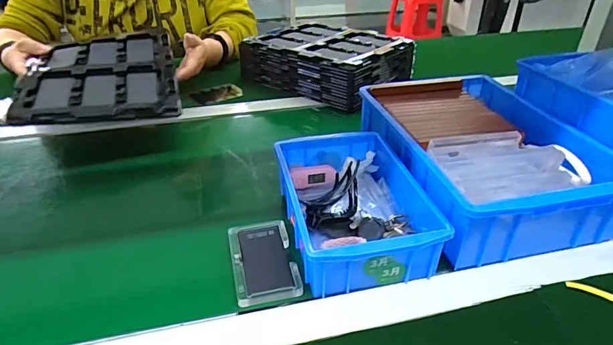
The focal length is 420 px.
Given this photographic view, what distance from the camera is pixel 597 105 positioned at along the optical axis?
468mm

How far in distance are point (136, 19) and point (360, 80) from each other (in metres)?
0.56

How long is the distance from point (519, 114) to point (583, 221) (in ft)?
0.59

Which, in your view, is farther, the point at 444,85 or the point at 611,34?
the point at 611,34

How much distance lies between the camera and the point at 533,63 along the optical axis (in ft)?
1.82

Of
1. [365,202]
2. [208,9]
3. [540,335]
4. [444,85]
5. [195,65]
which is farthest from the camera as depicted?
[208,9]

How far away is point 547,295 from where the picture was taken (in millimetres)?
380

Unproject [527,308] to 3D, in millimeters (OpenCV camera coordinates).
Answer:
(195, 120, 367)

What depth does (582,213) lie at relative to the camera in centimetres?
40.5

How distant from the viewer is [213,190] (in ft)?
3.83

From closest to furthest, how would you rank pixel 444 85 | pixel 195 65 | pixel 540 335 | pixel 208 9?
pixel 540 335, pixel 444 85, pixel 195 65, pixel 208 9

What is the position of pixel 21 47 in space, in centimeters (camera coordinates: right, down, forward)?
(-47.5, -20.9, 69.6)

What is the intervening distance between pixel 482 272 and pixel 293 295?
0.26 m

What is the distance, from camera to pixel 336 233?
433 mm

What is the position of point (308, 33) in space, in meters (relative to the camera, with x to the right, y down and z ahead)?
(0.005, -0.293, 0.874)

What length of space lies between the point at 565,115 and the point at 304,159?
12.72 inches

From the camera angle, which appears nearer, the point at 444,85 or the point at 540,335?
the point at 540,335

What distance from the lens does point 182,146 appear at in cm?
87.2

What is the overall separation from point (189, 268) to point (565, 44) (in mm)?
909

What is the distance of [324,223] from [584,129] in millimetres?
328

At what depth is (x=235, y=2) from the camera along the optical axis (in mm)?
983

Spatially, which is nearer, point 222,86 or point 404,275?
point 404,275

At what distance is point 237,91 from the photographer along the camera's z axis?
2.640 feet
